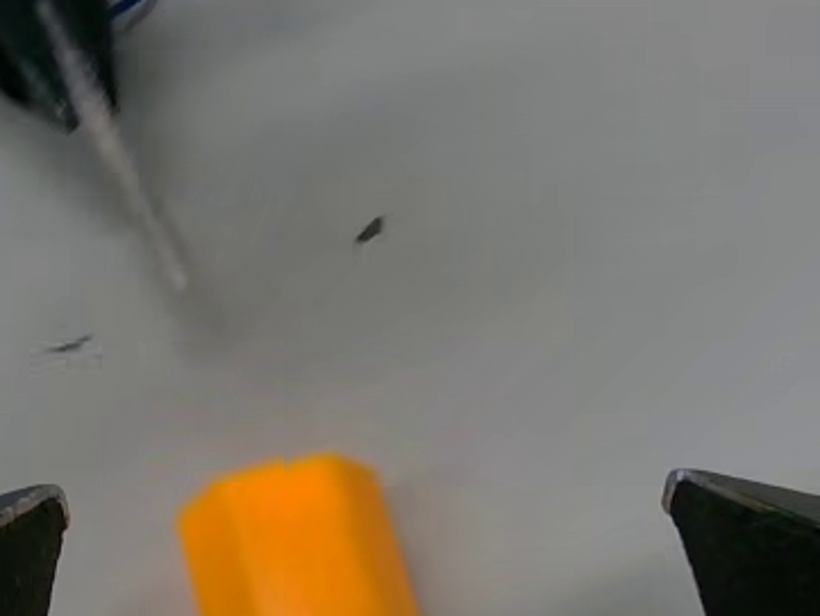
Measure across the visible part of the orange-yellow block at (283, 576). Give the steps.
Real size ~ 3.1 cm
Endpoints: (196, 598), (401, 547)
Size in the image = sqrt((401 - 196)**2 + (598 - 547)**2) = 211 px
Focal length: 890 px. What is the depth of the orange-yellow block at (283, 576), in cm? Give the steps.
Depth = focal length * real size / size in the image = 890 * 3.1 / 211 = 13.1 cm
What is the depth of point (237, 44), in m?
0.183
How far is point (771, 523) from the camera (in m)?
0.081
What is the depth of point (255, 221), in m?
0.166
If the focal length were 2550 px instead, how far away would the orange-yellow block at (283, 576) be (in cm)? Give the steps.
Depth = focal length * real size / size in the image = 2550 * 3.1 / 211 = 37.5 cm
